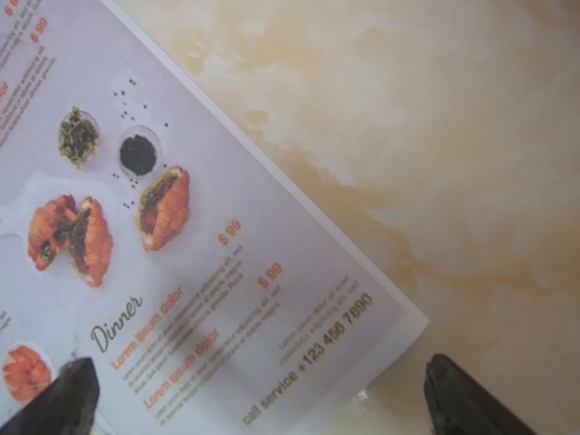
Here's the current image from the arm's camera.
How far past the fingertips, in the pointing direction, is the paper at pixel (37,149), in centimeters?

5.6 cm

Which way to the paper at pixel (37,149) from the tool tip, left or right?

left

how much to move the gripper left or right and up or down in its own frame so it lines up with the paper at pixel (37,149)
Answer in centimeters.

left by 8.3 cm / up by 4.2 cm

